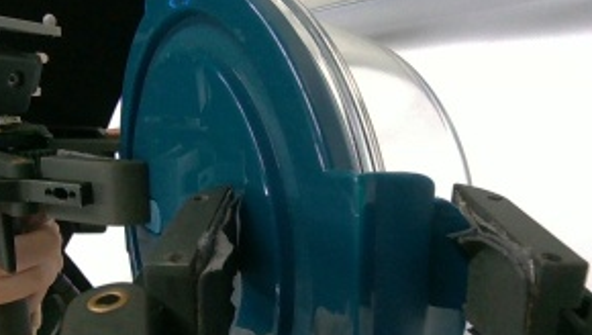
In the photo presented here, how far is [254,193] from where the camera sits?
0.10 metres

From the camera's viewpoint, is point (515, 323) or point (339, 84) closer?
point (515, 323)

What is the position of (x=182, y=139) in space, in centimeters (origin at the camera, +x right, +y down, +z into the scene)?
(-3.5, -0.8, 14.0)

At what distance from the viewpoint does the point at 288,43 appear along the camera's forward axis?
0.09 meters

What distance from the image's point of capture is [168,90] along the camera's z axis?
15.2 centimetres

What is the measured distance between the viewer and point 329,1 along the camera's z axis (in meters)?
0.33

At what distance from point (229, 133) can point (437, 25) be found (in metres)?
0.20

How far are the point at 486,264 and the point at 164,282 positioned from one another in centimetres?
5.4

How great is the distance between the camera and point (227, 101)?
0.347ft

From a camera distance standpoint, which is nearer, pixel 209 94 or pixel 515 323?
pixel 515 323

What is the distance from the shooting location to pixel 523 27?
0.22 meters

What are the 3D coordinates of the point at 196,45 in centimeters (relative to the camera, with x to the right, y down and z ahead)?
(-2.7, -3.3, 12.6)

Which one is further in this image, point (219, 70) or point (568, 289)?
point (219, 70)

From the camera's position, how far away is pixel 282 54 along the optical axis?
0.09 metres

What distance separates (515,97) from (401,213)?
15.8cm

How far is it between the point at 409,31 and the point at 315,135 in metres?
0.22

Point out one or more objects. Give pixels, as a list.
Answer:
- clear wall (405, 103)

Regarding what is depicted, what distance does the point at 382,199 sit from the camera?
73mm
